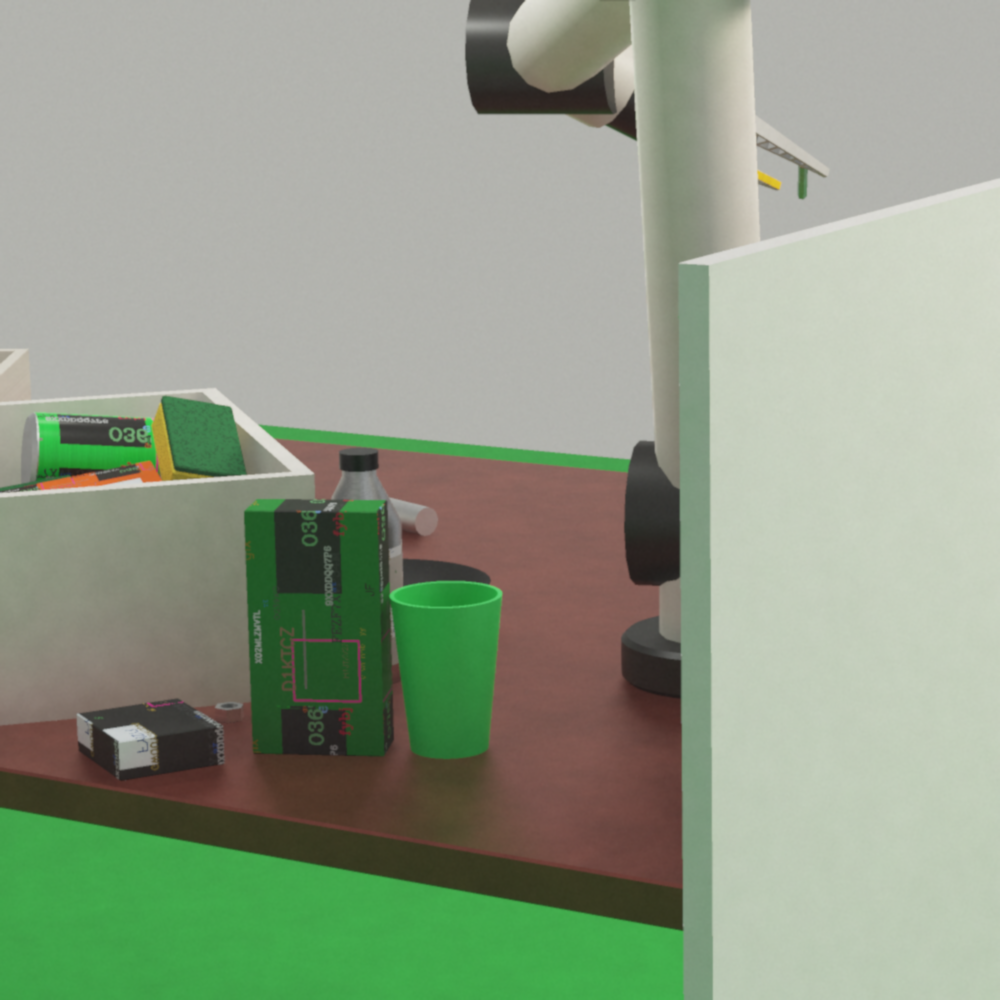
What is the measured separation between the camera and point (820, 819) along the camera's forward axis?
1.963 m

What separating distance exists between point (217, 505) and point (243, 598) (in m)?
0.074

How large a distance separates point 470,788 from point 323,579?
0.596ft

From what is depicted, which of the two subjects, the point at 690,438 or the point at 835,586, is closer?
the point at 690,438

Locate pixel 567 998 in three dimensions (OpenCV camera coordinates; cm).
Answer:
(8.6, 63.4, 387.6)

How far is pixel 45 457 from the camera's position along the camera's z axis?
248.8cm

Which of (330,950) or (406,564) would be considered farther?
(330,950)

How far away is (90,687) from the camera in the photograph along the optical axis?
2.245m

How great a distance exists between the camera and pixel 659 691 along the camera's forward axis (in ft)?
7.453

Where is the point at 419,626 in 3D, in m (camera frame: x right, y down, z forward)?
(-0.055, 0.087, 2.102)

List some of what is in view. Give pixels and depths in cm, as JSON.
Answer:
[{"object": "sponge", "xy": [196, 440], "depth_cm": 239.9}]

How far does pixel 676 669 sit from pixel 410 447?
5277mm

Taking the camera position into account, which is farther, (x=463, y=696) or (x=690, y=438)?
(x=463, y=696)

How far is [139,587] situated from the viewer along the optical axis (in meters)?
2.241

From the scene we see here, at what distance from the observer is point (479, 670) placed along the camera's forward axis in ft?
6.944

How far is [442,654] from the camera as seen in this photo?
6.903ft

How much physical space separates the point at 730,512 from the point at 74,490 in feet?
1.985

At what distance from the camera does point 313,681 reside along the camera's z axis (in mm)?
2131
